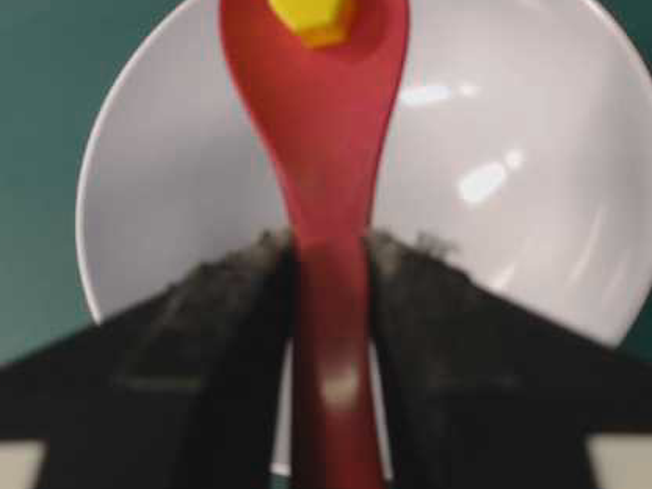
1. What depth does the camera see the spoon at x=322, y=135 at? Report lengths in cm. Roughly is fine. Just the number.
17
2. If I'm looking through this camera, how far away is the spot at pixel x=270, y=187? Report lengths in cm. Roughly is fine. Just the number.
32
3. How far is the bowl at x=524, y=149 from where the picture was taken? Report lengths in cm. Roughly is fine. Just the number.
31
4. Looking at this photo, what's the depth of the spot at pixel x=184, y=126? Report lengths in cm. Roughly is fine. Just the number.
30
5. Do you think the spot at pixel x=240, y=231 or the spot at pixel x=326, y=10 is closer to the camera?
spot at pixel x=326, y=10
6. Any idea how far the bowl at x=524, y=149 is from the spoon at x=322, y=135? Report lengths in cm. Roughly is fine. Just the number.
15
